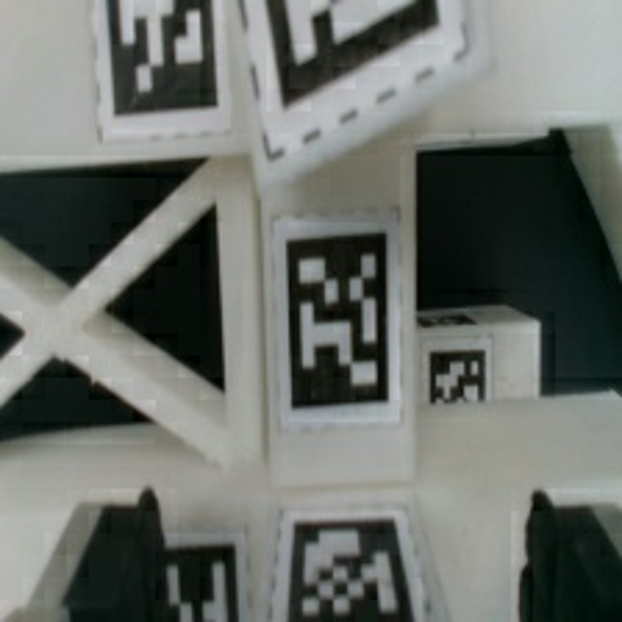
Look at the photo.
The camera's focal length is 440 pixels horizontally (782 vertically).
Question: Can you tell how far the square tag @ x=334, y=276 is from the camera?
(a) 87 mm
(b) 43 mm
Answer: a

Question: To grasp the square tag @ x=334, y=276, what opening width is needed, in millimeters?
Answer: 24 mm

